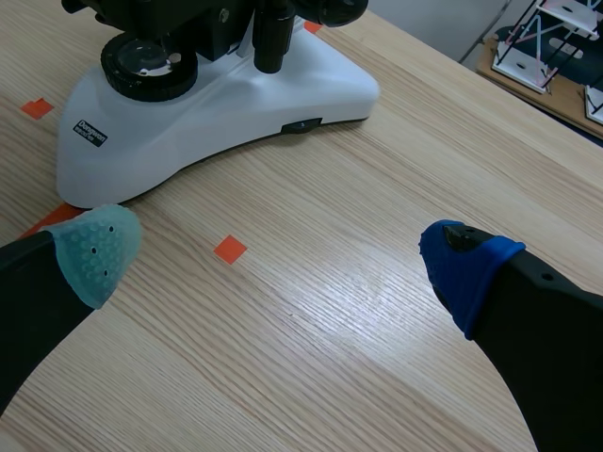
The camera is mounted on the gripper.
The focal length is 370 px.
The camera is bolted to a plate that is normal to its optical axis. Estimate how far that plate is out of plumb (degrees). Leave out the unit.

61

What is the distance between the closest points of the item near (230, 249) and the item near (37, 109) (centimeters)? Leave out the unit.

19.4

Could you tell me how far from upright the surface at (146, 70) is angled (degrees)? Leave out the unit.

88

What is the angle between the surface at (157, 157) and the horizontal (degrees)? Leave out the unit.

83

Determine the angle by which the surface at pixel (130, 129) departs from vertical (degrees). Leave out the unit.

64

